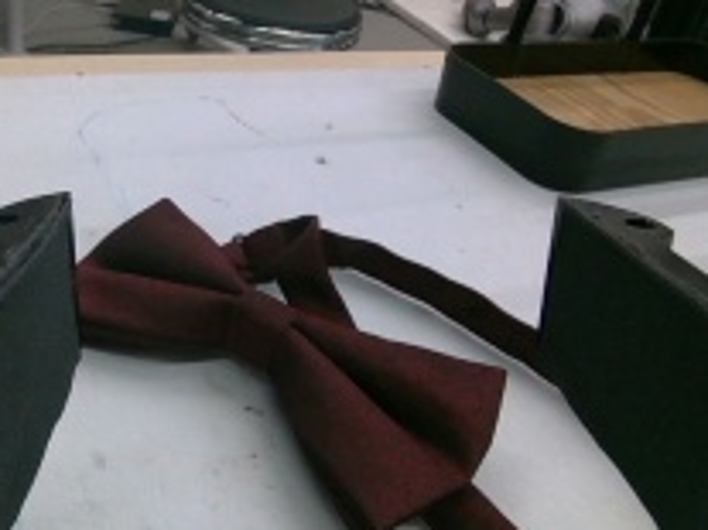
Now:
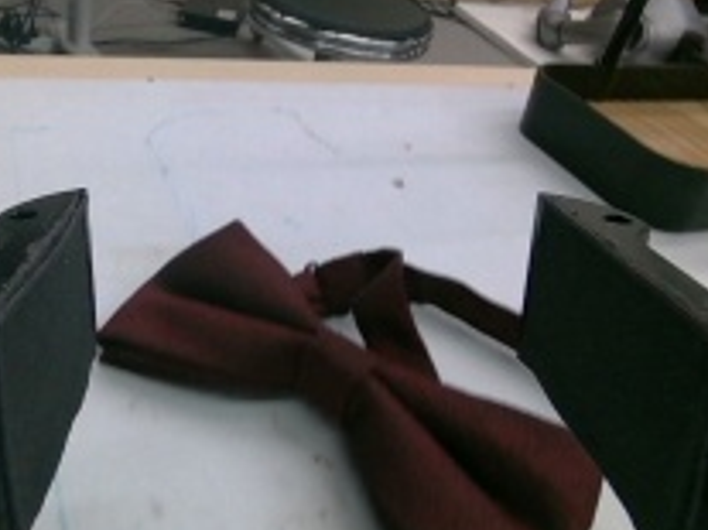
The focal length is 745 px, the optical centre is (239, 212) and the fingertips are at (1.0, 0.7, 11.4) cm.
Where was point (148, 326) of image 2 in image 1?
[84, 299]
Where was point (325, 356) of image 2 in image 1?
[250, 314]
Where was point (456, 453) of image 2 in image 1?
[370, 390]
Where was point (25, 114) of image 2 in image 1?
out of view
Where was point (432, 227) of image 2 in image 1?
[354, 198]
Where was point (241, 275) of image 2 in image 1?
[171, 248]
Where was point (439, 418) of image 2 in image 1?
[354, 361]
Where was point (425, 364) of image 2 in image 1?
[343, 315]
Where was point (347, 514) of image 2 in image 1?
[275, 454]
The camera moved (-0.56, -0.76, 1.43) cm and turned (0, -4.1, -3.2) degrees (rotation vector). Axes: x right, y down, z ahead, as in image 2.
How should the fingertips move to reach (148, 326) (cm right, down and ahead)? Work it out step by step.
Same point in image 1: (84, 299)
Lens distortion: small
Without the rotation = (84, 299) rotated by (0, 4.1, 3.2) degrees = (134, 291)
Disparity in y = 291 - 326 = -35 px
Pixels from centre = 291 - 212 = 79 px
Depth = (focal length * move down - pixels from centre * move ahead) / disparity = (745 * (-0.76) - 79 * 1.43) / (-35) = (-566.2 - 112.97) / (-35) = -679.17 / (-35) = 19.4 cm
Right of the camera = (x - centre x) * depth / focal length = (148 - 239) * 19.4 / 745 = -2.4 cm
Down from the camera = (y - centre y) * depth / focal length = (326 - 212) * 19.4 / 745 = 3.0 cm
Offset = (right, down, depth) - fingertips = (-2.4, 3.0, 19.4) - (1.0, 0.7, 11.4) = (-3.4, 2.3, 8.0) cm
Between the fingers? no
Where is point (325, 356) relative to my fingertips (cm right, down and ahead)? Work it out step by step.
Same point in image 1: (250, 314)
Lens distortion: small
Without the rotation = (250, 314) rotated by (0, 4.1, 3.2) degrees = (298, 316)
Disparity in y = 316 - 356 = -40 px
Pixels from centre = 316 - 212 = 104 px
Depth = (focal length * move down - pixels from centre * move ahead) / disparity = (745 * (-0.76) - 104 * 1.43) / (-40) = (-566.2 - 148.72) / (-40) = -714.92 / (-40) = 17.9 cm
Right of the camera = (x - centre x) * depth / focal length = (325 - 239) * 17.9 / 745 = 2.1 cm
Down from the camera = (y - centre y) * depth / focal length = (356 - 212) * 17.9 / 745 = 3.5 cm
Offset = (right, down, depth) - fingertips = (2.1, 3.5, 17.9) - (1.0, 0.7, 11.4) = (1.1, 2.8, 6.5) cm
Between the fingers? no
